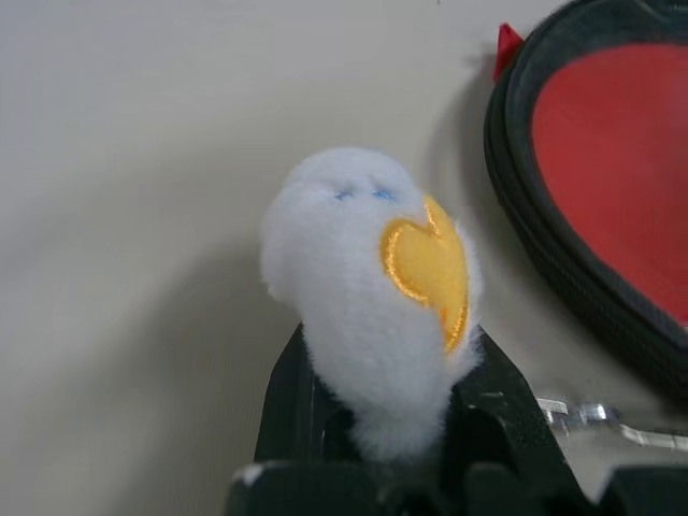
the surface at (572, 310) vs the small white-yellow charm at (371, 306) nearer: The small white-yellow charm at (371, 306)
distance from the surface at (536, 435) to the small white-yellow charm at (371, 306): 3 centimeters
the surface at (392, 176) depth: 8 centimeters
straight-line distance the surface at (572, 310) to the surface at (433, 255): 7 centimeters
